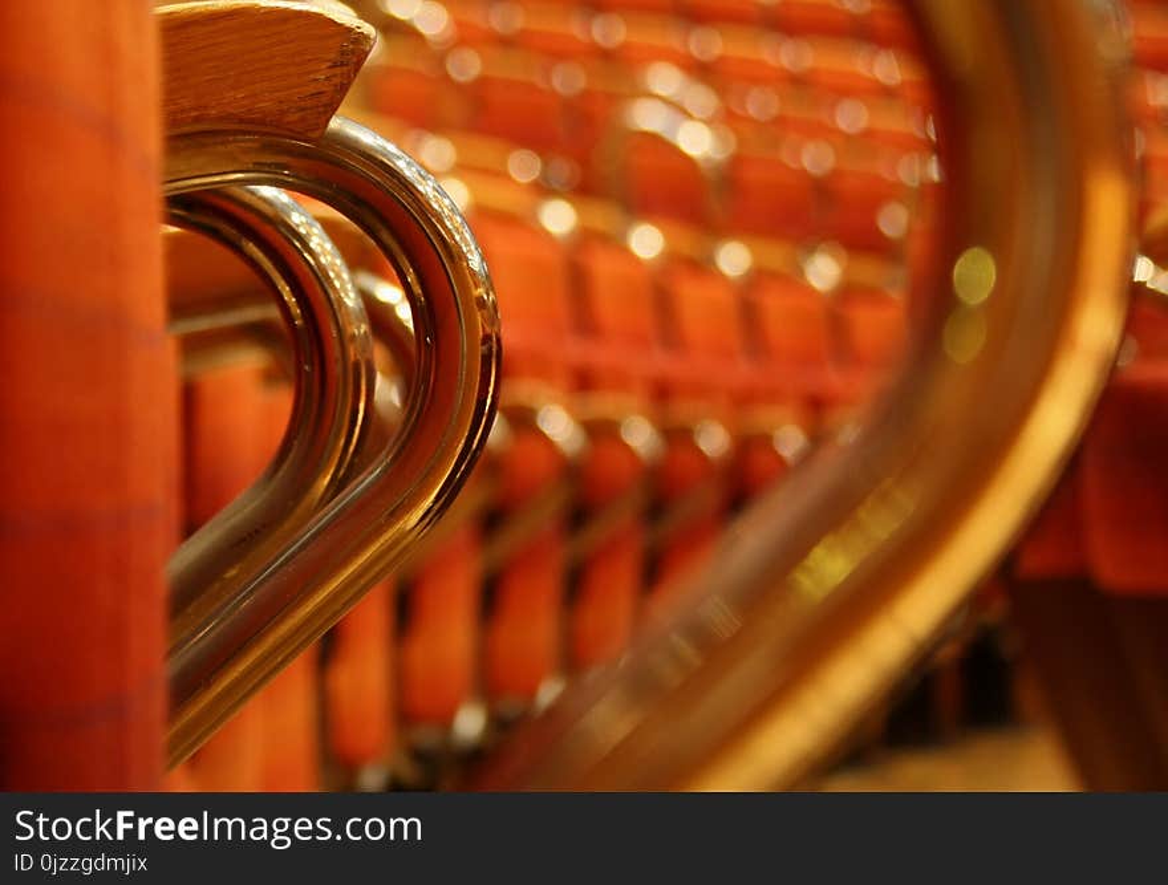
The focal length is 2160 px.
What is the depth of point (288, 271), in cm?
101.4
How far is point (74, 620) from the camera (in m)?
0.718
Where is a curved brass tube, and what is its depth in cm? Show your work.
Position in the image: (400, 474)
Endpoints: (177, 760), (400, 155)
Span in the image = √((400 - 177)² + (760 - 155)²) = 645 px
Real span ≈ 28.0 cm
Depth = focal length · real span / span in the image = 2160 · 28.0 / 645 = 93.8 cm
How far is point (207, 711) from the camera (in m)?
0.943
